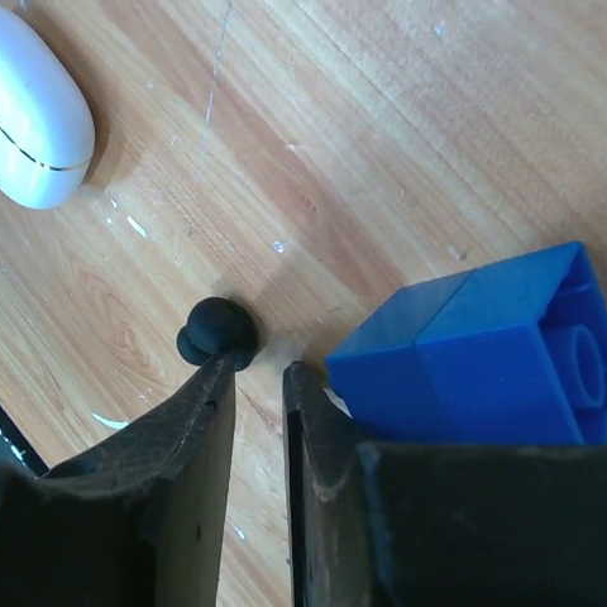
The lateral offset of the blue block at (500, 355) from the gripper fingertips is 1.5 inches to the right.
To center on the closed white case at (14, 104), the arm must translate left.
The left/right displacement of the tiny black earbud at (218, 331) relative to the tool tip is 0.4 inches to the left.
